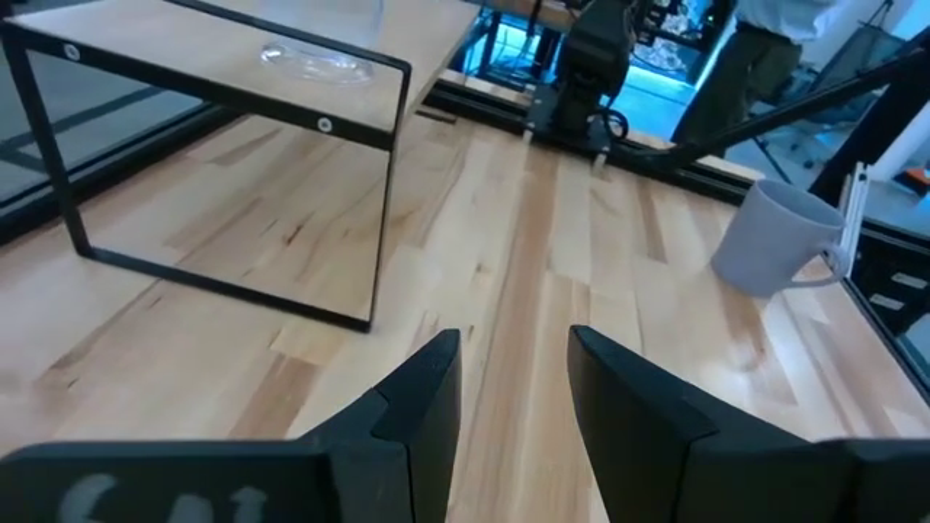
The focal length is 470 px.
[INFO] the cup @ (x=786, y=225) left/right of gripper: Right.
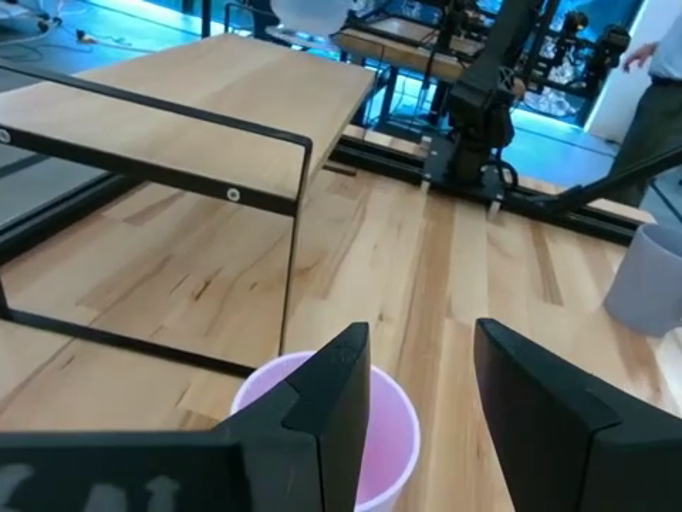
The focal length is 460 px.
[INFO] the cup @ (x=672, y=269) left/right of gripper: Right.
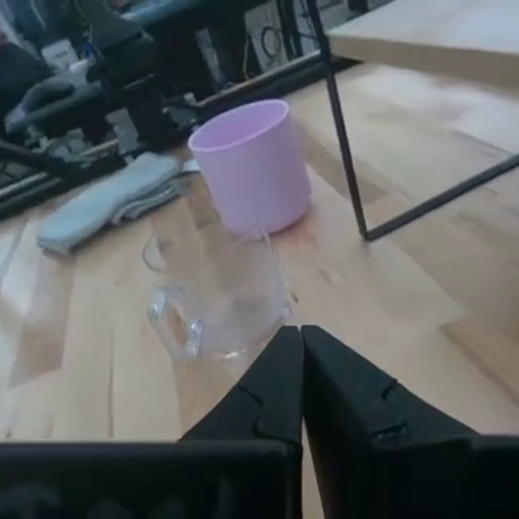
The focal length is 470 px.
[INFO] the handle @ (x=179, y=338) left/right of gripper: Left.
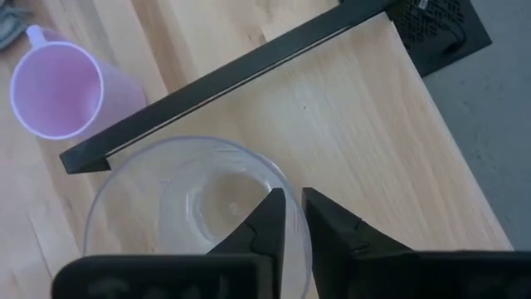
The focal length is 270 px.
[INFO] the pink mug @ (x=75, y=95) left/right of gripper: Left.
